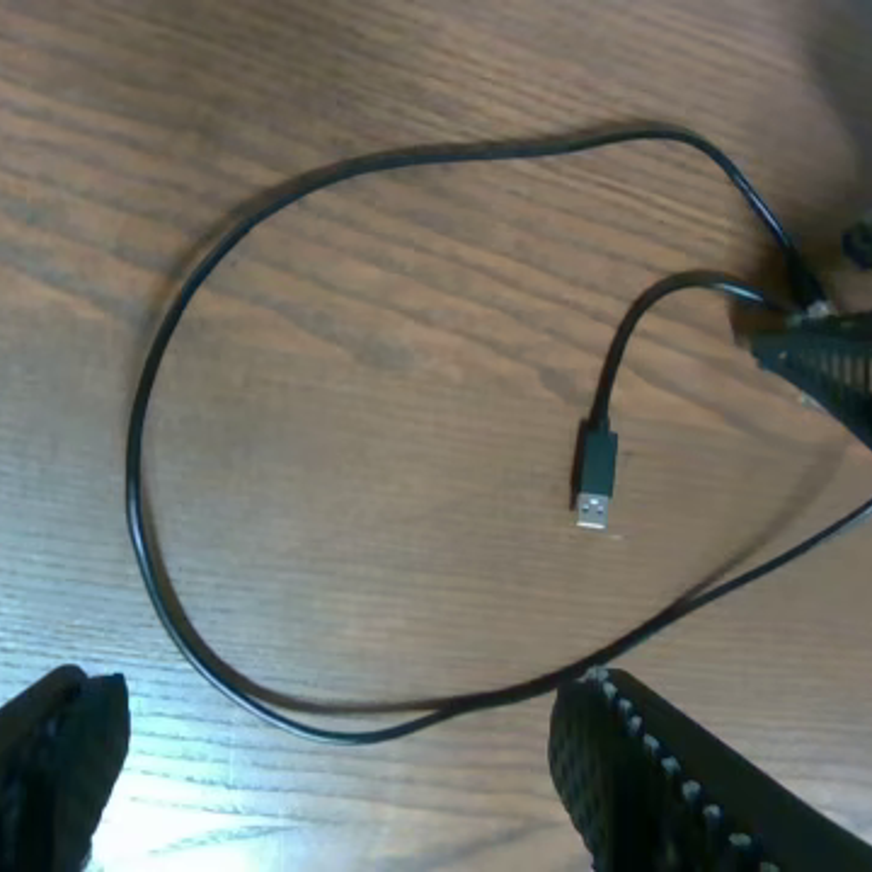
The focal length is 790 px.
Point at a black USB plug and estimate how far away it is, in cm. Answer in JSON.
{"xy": [597, 439], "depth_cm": 32.3}
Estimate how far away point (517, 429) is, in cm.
31.9
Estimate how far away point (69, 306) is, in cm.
26.7
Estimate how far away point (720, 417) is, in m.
0.35
